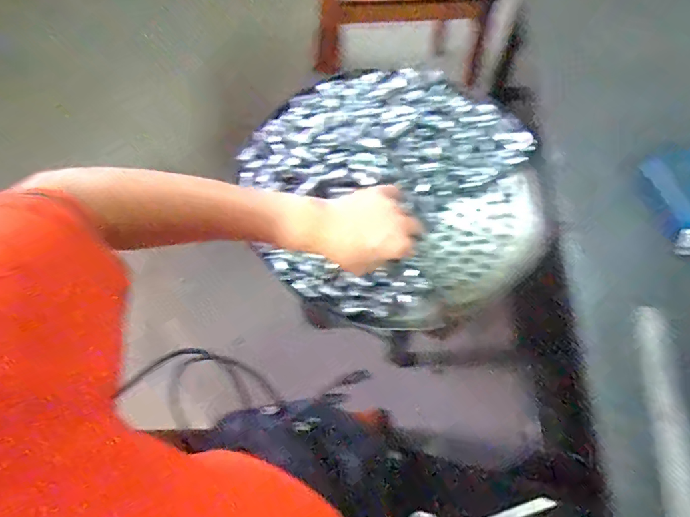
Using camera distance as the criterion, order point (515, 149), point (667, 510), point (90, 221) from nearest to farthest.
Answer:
point (90, 221) < point (667, 510) < point (515, 149)

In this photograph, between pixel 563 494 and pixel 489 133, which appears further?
pixel 489 133

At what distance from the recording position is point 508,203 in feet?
1.943

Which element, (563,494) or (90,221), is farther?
(563,494)

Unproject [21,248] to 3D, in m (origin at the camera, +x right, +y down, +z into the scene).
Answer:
(-0.193, -0.006, 0.267)

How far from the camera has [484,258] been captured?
547 mm

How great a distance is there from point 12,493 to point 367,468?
310 millimetres

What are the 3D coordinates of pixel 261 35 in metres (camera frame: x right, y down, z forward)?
(-0.109, -0.290, 0.583)

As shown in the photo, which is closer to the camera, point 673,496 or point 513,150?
point 673,496

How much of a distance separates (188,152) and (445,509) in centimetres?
63.8

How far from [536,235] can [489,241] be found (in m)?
0.055

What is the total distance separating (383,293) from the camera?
0.504m

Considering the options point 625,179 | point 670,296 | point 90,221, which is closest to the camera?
point 90,221

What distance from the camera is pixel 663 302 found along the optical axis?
0.480m

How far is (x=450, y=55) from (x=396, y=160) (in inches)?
39.94

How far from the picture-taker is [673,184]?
20.40 inches

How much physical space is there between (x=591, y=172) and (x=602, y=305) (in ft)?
0.568

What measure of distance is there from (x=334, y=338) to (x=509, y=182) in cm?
31.1

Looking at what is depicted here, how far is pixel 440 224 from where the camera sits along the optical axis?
1.912 ft

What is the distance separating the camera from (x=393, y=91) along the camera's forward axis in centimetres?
58.1

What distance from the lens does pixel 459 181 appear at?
1.929 feet

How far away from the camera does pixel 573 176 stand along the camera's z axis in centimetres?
56.5

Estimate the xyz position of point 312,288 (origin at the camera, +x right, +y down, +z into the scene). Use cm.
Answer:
(-3.8, 3.5, 51.2)
